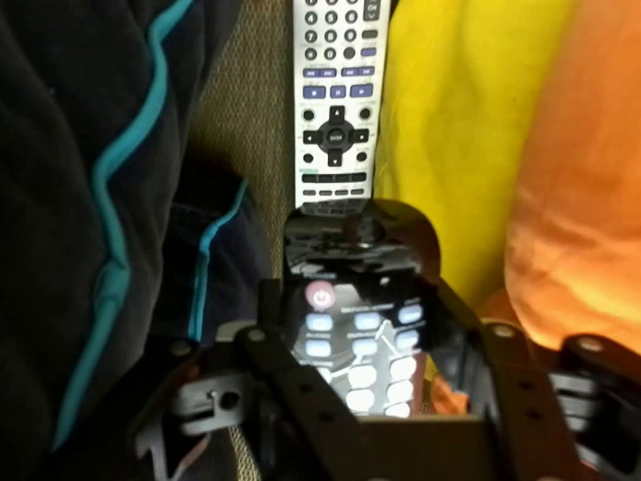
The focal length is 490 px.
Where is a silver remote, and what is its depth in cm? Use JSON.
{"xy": [338, 100], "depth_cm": 27.7}
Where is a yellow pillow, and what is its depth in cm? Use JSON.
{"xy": [451, 133], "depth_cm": 24.1}
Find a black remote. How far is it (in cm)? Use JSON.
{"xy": [351, 284], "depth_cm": 14.4}
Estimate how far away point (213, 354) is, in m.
0.12
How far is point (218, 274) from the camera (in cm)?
26.4
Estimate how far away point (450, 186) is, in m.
0.25
